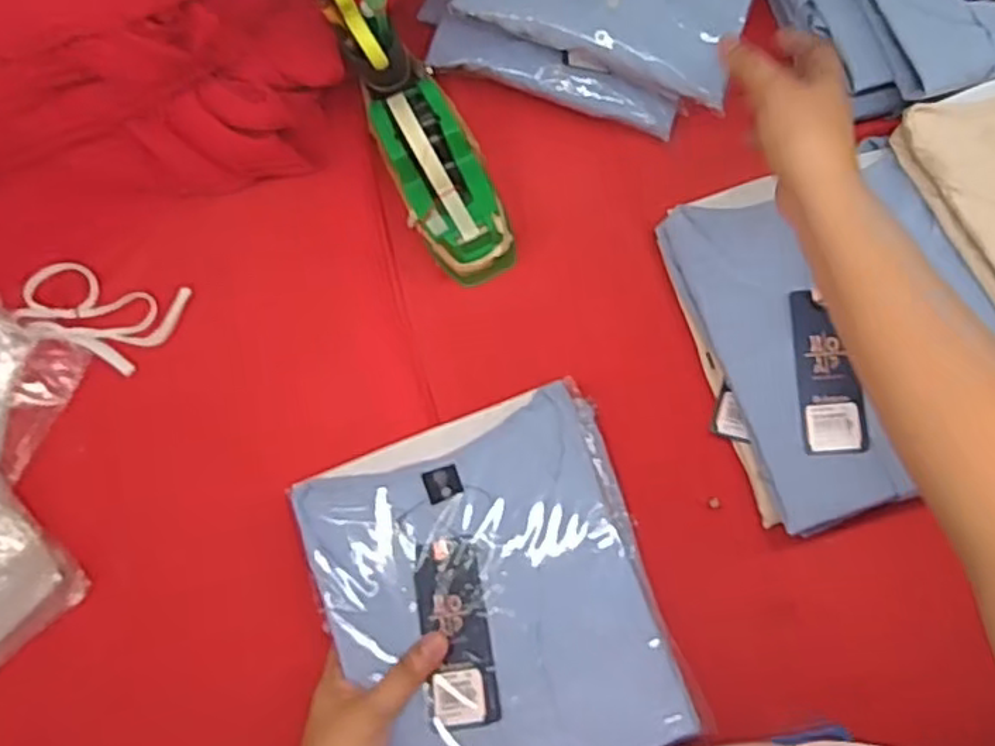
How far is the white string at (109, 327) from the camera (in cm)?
63.4
